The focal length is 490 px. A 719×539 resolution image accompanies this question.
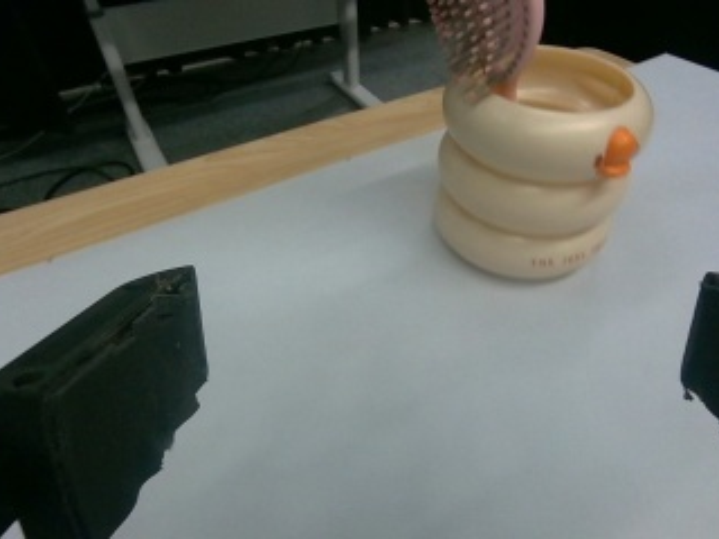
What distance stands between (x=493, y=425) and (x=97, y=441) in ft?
0.584

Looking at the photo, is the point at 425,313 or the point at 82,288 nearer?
the point at 425,313

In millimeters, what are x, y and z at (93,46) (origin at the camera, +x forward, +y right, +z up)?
(1555, -812, 686)

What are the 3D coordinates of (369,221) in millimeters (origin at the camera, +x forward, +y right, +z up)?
(313, 7, 31)

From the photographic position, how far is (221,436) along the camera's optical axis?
0.694 ft

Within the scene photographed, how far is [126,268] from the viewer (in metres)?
0.289

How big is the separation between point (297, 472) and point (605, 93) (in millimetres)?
238

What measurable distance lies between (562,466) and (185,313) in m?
0.175

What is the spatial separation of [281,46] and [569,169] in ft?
6.883

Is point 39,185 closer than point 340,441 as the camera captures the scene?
No

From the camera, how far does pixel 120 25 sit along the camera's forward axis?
1401mm

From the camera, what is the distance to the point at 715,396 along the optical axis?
0.252 feet

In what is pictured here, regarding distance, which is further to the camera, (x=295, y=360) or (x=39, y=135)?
(x=39, y=135)

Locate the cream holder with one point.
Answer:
[544,169]

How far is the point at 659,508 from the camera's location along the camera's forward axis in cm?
18.0

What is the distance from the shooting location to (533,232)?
0.242 meters

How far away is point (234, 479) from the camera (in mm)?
198

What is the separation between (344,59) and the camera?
1724 millimetres
